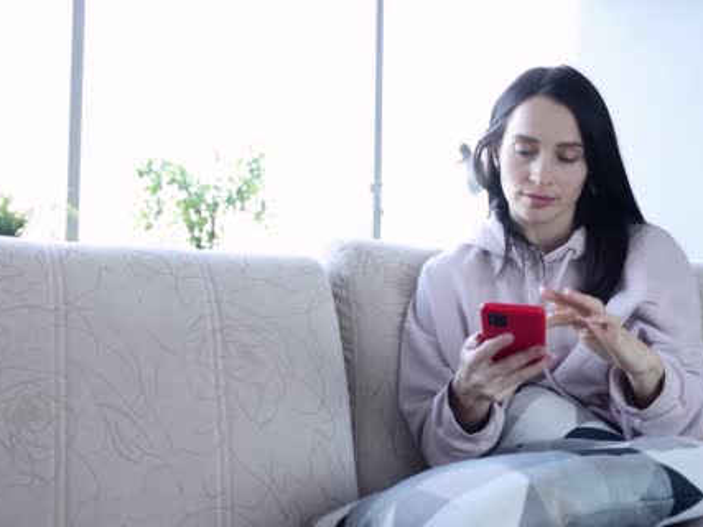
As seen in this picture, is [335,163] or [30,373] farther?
[335,163]

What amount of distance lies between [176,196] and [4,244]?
2.77 meters

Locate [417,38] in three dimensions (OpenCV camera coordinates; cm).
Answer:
(34, -116, 480)

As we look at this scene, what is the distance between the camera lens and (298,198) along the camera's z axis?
4.55 meters

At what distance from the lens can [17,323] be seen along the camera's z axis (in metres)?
1.21

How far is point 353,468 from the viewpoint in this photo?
1369 millimetres

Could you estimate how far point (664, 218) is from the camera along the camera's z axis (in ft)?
15.1

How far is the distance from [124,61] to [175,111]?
1.02 feet

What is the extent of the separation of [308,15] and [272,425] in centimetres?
365

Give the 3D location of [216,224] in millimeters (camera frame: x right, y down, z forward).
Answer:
(-574, -165, 4036)

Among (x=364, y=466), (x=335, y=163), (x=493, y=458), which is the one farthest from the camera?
(x=335, y=163)

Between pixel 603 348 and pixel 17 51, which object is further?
pixel 17 51

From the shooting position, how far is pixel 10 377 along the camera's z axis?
3.86ft

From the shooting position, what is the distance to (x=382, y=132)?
473 centimetres

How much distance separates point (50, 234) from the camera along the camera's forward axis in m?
3.79

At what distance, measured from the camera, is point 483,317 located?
3.97ft

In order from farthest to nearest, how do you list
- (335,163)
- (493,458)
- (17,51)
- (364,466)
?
(335,163)
(17,51)
(364,466)
(493,458)

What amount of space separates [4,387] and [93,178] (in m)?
2.88

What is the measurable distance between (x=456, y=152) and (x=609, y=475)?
3800mm

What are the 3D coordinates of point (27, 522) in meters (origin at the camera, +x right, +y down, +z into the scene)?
(-0.38, 0.30, 1.12)

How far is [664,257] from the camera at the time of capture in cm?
146

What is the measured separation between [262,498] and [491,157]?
715 mm

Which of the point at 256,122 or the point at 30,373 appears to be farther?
the point at 256,122
